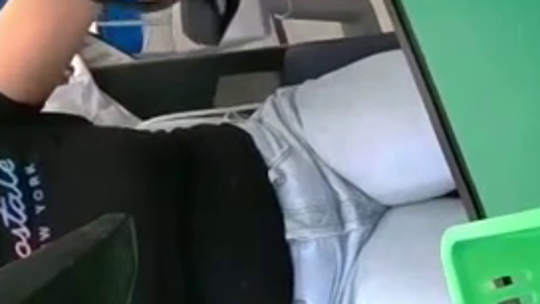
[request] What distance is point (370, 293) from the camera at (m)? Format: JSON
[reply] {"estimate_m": 0.723}
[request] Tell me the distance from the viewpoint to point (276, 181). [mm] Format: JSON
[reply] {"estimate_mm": 774}
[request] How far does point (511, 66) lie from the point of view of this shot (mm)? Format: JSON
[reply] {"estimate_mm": 240}
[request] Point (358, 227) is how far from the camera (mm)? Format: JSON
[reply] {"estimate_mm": 751}
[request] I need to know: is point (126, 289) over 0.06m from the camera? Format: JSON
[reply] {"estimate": true}
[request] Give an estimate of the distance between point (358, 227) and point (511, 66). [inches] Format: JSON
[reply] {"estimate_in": 20.7}
